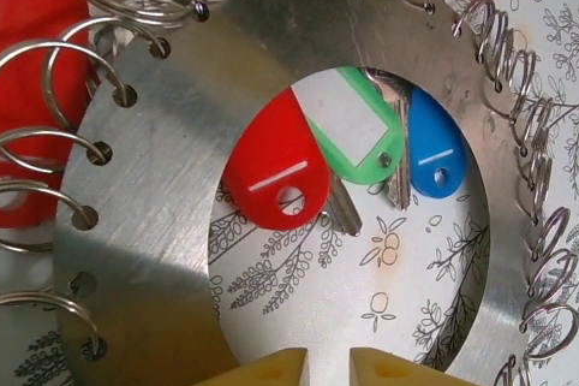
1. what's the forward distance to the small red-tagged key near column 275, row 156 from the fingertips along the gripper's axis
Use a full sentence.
The approach depth from the fingertips to the small red-tagged key near column 275, row 156 is about 0.026 meters.
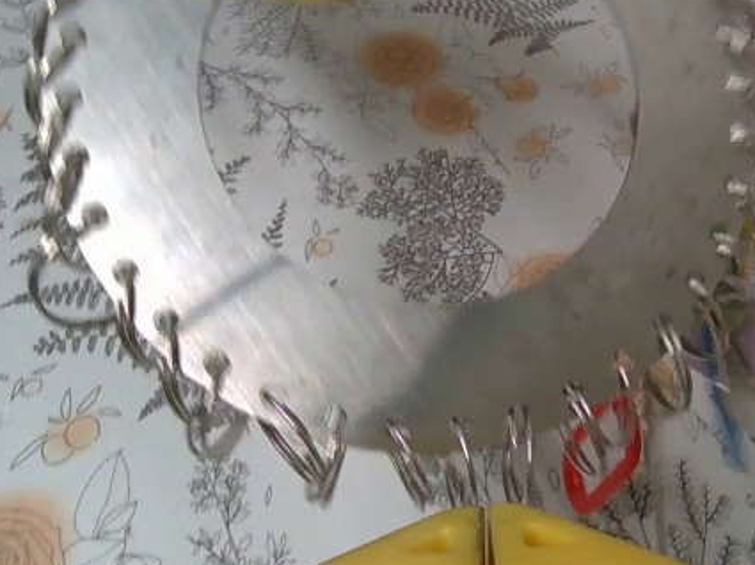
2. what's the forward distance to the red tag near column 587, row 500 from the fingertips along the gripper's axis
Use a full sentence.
The approach depth from the fingertips to the red tag near column 587, row 500 is about 0.096 meters.
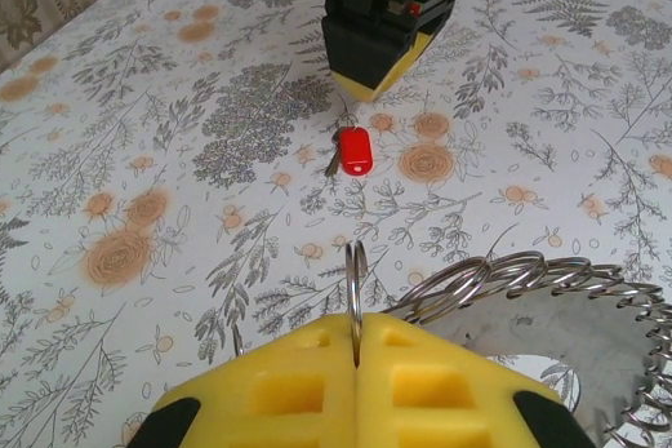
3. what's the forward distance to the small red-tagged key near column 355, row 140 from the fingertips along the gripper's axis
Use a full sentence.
The approach depth from the fingertips to the small red-tagged key near column 355, row 140 is about 0.277 meters.
